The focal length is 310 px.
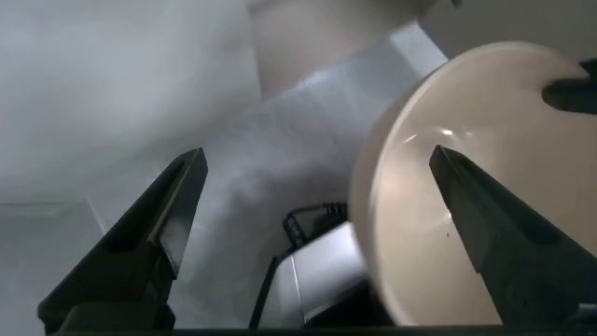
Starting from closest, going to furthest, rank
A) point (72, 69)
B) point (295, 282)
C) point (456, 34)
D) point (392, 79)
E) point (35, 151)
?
point (72, 69)
point (35, 151)
point (295, 282)
point (456, 34)
point (392, 79)

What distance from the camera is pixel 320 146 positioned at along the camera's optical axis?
741 mm

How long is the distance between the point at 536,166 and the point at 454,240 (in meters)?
0.07

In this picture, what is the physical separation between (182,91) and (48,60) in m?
0.17

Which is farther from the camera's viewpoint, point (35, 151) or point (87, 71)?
point (35, 151)

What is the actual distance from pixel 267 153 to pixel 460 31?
0.47 metres

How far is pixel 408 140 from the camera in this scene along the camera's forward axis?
0.625ft

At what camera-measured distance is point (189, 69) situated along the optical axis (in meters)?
0.36

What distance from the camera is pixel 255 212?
719mm

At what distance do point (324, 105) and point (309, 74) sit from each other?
0.12m

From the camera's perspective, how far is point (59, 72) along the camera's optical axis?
25.3 centimetres

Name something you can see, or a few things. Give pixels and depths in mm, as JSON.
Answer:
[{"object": "bowl", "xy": [416, 211], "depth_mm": 204}]

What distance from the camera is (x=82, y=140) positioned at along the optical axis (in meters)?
0.38

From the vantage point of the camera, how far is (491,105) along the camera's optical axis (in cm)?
17.5

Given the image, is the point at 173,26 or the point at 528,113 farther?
the point at 173,26

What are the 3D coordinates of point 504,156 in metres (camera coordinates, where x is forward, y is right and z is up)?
(0.182, 0.124, 0.010)

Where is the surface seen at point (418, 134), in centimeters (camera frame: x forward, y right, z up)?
(18.7, 7.4, 2.3)

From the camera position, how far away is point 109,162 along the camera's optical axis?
19.28 inches
